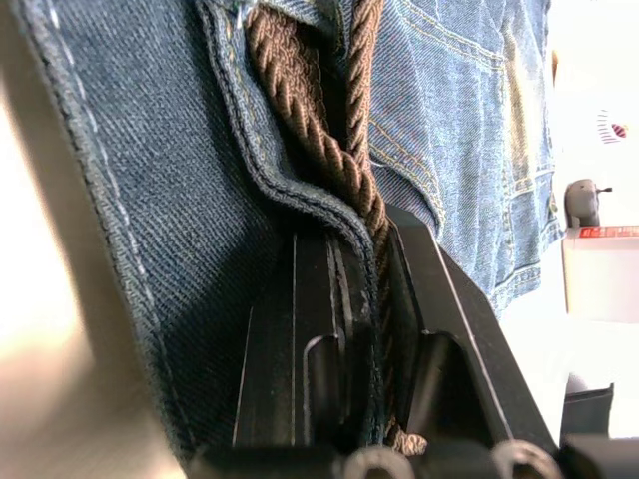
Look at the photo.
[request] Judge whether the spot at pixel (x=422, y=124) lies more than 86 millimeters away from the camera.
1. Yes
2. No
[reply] 1
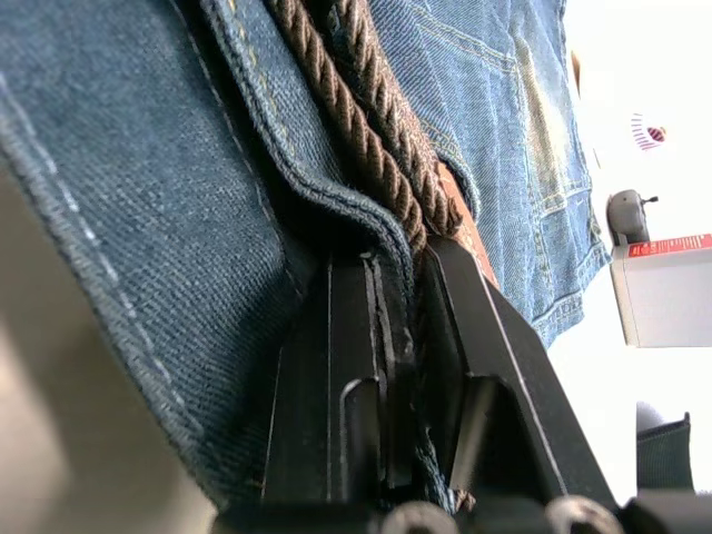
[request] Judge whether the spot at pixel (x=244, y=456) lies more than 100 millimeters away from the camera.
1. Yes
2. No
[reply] 2
